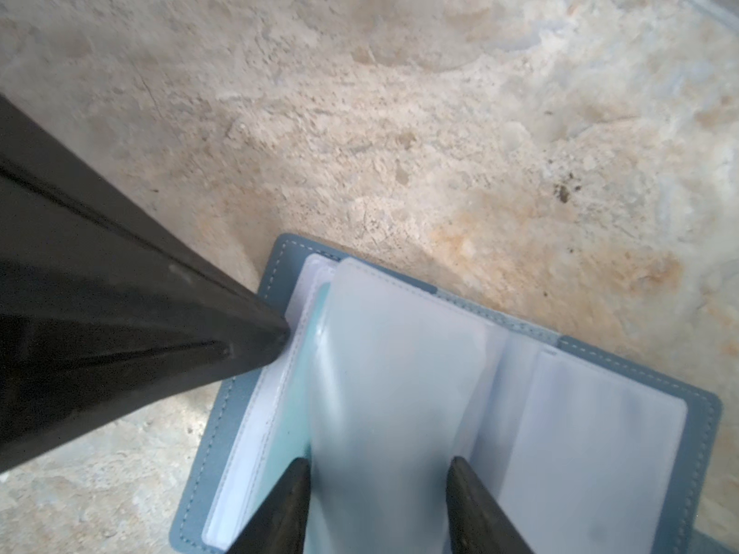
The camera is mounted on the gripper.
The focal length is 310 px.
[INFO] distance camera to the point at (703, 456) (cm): 10
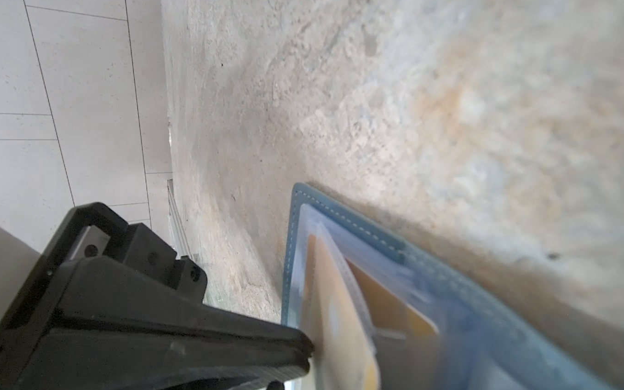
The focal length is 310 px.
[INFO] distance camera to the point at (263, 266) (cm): 17
